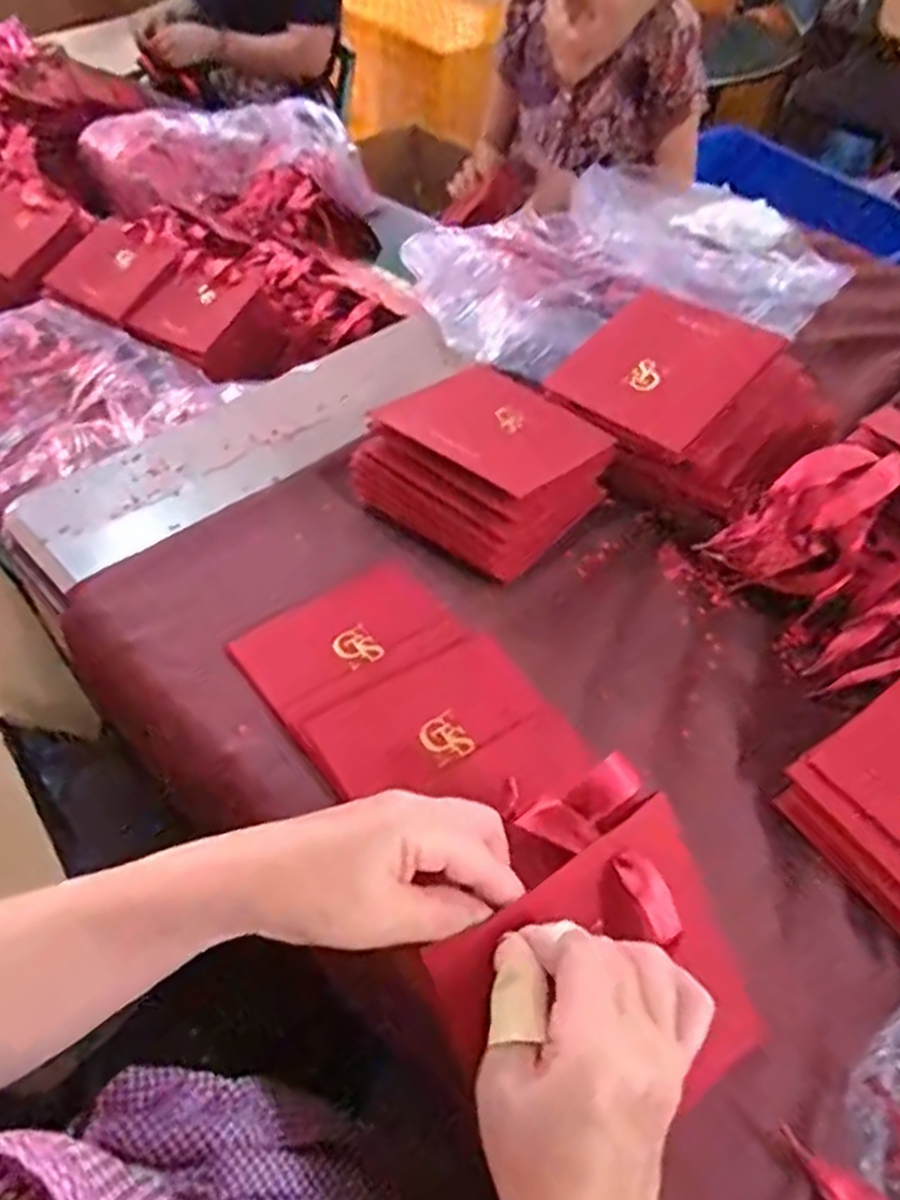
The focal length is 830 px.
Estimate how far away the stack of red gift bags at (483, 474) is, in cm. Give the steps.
Endpoints: (376, 411), (577, 524)
True span ≈ 17.8 cm
Span in the image = sqrt((577 - 376)^2 + (524 - 411)^2) = 231 px
Distance from the camera = focal length * true span / span in the image = 830 * 17.8 / 231 = 64.0 cm
